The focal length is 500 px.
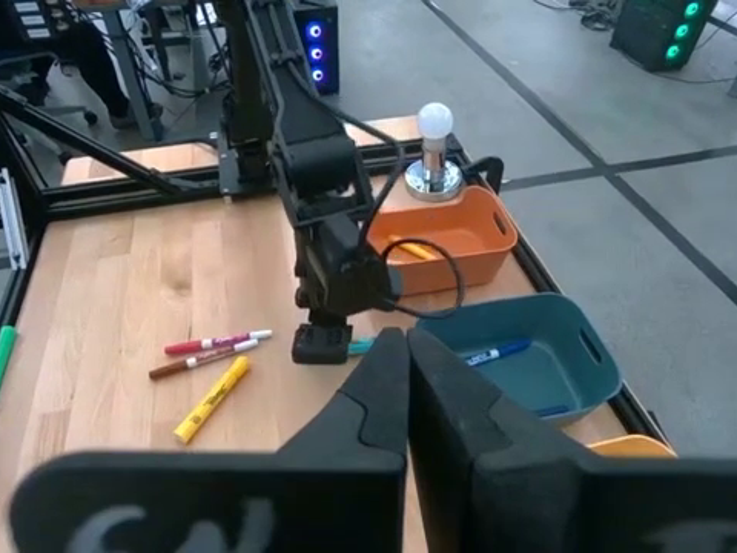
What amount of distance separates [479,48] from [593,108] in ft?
3.207

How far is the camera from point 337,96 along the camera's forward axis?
283.3 cm

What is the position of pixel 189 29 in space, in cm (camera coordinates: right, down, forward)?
(-107.7, -148.4, 290.4)

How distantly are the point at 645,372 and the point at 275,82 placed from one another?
5.052 ft

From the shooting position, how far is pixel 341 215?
0.443 m

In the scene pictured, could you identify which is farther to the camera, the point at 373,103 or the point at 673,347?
the point at 373,103

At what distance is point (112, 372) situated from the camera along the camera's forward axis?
0.595m

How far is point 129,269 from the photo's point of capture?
0.716 meters

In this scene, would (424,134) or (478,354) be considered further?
(424,134)

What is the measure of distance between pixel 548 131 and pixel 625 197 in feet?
1.955

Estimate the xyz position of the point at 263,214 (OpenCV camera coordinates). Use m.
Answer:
(-0.175, -0.103, 0.814)

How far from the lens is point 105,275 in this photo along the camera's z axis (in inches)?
27.88

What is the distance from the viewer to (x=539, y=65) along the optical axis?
316.2 centimetres

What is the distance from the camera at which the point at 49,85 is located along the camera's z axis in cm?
248.5

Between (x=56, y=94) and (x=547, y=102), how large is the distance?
266.1 centimetres

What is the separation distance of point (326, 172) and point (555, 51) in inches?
136.02

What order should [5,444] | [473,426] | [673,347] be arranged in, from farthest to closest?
[673,347] > [5,444] > [473,426]

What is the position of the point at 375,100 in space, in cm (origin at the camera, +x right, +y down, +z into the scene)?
(3.7, -99.6, 278.8)

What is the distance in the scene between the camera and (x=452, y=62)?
318.5 cm

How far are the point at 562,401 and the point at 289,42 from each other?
48.3cm

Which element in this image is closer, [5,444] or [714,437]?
[5,444]

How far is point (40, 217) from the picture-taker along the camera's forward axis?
77.4 cm

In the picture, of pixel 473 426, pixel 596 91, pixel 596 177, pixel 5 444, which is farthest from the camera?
pixel 596 91
